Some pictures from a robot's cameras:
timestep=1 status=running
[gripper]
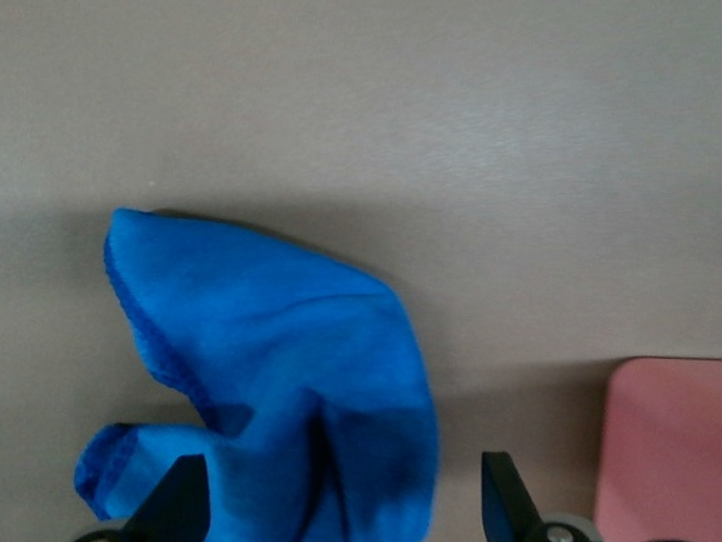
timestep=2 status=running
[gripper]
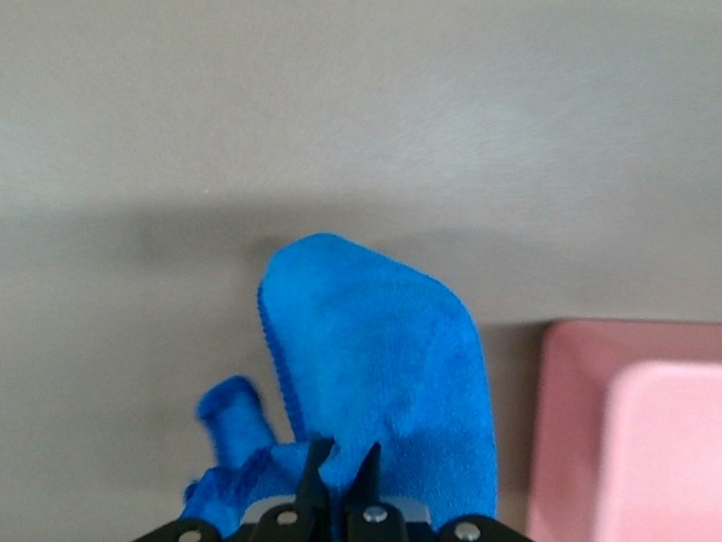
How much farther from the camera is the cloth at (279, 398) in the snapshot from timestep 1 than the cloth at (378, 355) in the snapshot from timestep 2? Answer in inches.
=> 1.0 in
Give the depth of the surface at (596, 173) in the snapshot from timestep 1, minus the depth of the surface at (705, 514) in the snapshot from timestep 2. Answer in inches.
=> -2.4 in
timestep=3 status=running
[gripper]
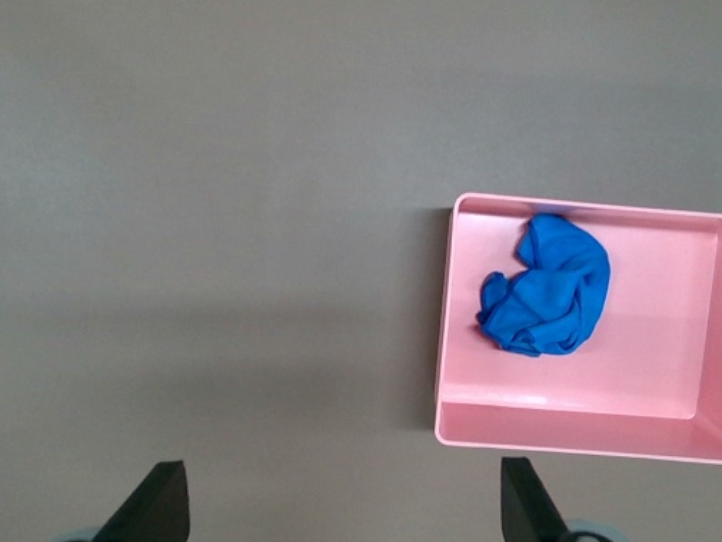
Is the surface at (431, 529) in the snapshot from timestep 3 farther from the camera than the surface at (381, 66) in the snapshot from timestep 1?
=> Yes
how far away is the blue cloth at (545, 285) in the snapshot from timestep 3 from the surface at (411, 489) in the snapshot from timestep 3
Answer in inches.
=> 11.1 in
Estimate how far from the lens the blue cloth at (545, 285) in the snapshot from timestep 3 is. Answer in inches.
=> 22.8 in
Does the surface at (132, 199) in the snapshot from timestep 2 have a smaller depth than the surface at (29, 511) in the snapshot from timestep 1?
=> No
